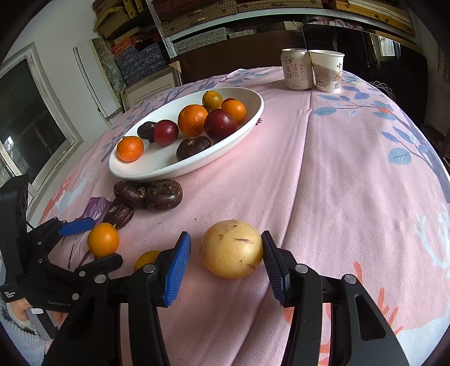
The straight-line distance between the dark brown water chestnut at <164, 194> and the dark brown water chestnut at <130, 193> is 1.7 inches.
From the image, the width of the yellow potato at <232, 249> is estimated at 1.6 inches.
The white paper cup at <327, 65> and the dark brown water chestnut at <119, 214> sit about 15.7 inches from each other.
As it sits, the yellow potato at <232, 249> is 1.2 inches tall.
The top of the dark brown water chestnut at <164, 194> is 1.0 inches above the work surface.
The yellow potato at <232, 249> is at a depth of 3.9 inches.
